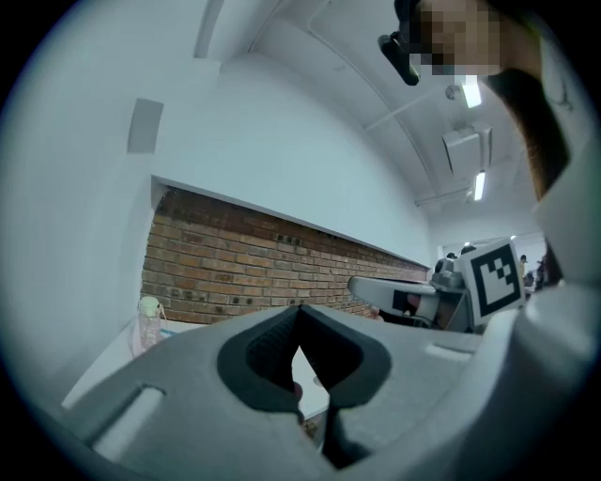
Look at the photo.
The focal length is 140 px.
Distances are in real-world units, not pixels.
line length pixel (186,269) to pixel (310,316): 77 centimeters
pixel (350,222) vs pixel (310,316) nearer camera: pixel (310,316)
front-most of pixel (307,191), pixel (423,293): pixel (423,293)
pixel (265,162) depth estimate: 75 centimeters
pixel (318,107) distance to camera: 113 centimeters
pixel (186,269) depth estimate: 59 centimeters
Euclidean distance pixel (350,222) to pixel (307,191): 47 centimeters
